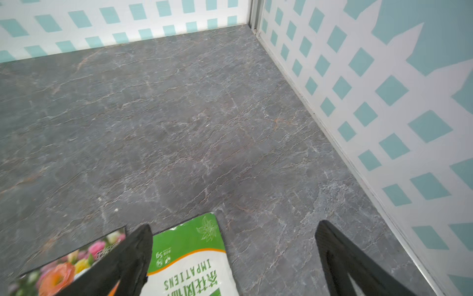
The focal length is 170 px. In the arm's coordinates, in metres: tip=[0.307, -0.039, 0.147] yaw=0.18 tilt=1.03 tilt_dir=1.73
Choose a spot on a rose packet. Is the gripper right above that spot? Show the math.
Rose packet: at (64, 269)
Where the gripper would land: (228, 247)
Offset right in the picture ≈ -0.191 m
Offset up in the picture ≈ -0.023 m
Picture right, in the arm's axes = (cos(yaw), sin(yaw)) = (cos(0.18), sin(0.18)) = (0.984, 0.179)
Picture up, in the arm's axes = (-sin(yaw), cos(yaw)) = (-0.179, 0.984)
Move = offset right * picture right + offset up * picture up = -0.191 * (0.984, 0.179) + (-0.023) * (-0.179, 0.984) = (-0.184, -0.057) m
Target = tip + move = (0.307, -0.039) + (-0.184, -0.057) = (0.123, -0.096) m
Distance to move = sqrt((-0.184)^2 + (-0.057)^2) = 0.193 m
Lined up (within 0.02 m)? 0.193 >= 0.02, so no
